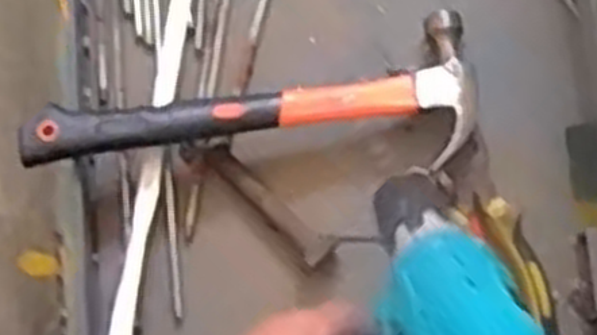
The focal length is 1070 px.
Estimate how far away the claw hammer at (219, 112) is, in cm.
76.9
